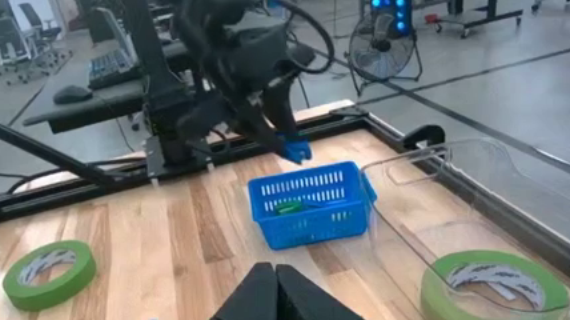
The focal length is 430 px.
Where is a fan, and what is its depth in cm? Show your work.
Position in the image: (382, 46)
Edges: (357, 25), (401, 69)
Apparent span = √((401 - 357)² + (69 - 25)²) = 62 px
True span ≈ 52.5 cm
Depth = focal length × true span / apparent span = 430 × 52.5 / 62 = 364.1 cm
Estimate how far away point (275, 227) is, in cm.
53.9
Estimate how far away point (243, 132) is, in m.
0.511
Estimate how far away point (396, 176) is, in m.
0.650
